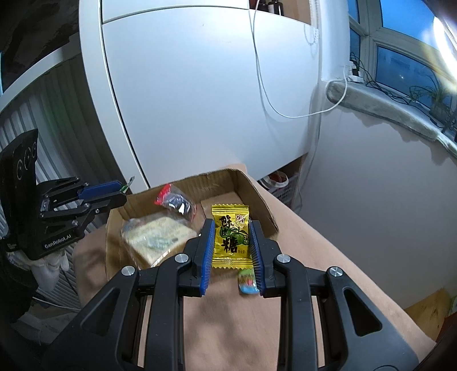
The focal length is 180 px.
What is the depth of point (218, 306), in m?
0.201
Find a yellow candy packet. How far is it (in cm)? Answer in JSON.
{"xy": [230, 218], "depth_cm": 12.4}
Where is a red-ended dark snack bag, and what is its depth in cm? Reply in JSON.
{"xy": [170, 197], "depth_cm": 28.3}
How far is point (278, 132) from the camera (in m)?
0.527
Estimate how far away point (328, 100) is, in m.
0.497
